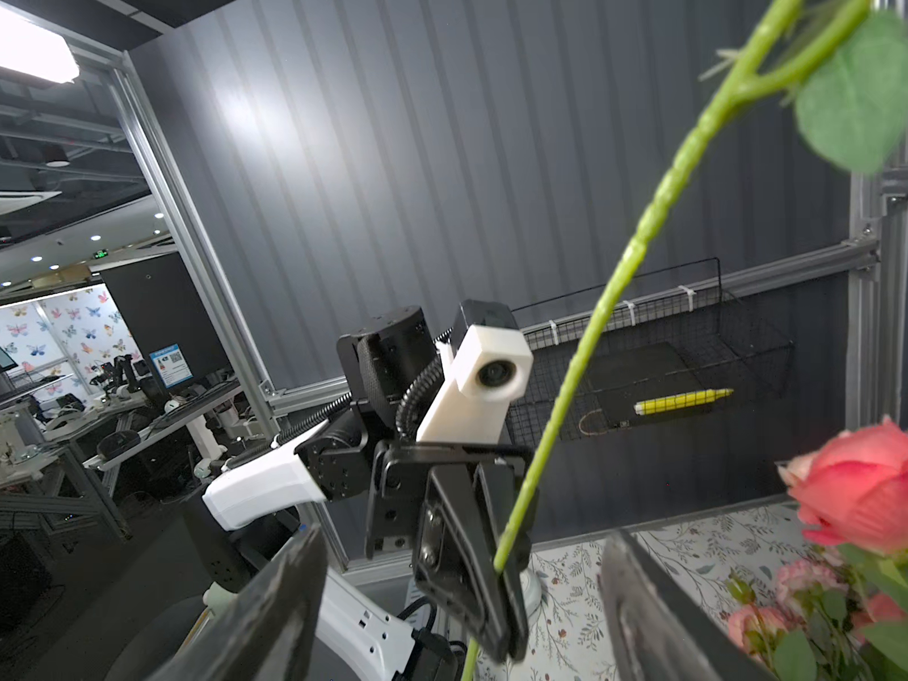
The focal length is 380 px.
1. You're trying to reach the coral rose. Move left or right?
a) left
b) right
b
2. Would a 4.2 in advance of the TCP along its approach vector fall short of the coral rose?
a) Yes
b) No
b
